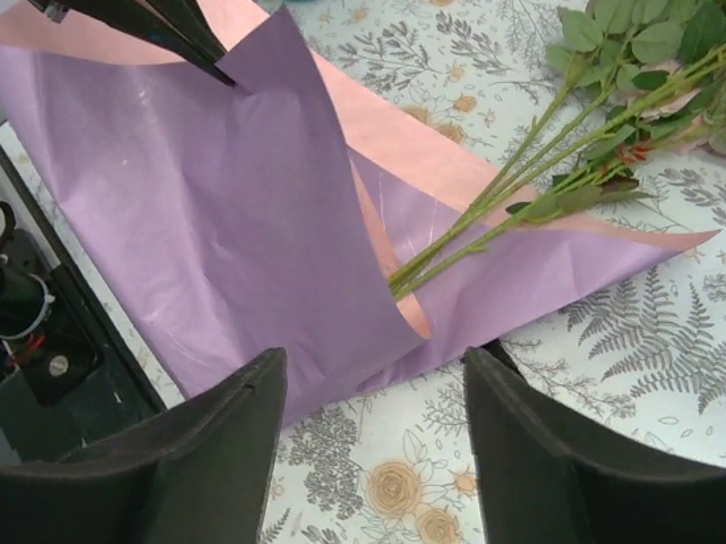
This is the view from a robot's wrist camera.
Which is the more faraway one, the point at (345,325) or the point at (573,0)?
point at (573,0)
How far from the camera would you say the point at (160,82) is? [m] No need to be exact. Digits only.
0.32
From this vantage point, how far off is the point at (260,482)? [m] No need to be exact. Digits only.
0.12
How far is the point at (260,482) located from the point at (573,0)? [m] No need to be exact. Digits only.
0.55
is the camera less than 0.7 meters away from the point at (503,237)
yes
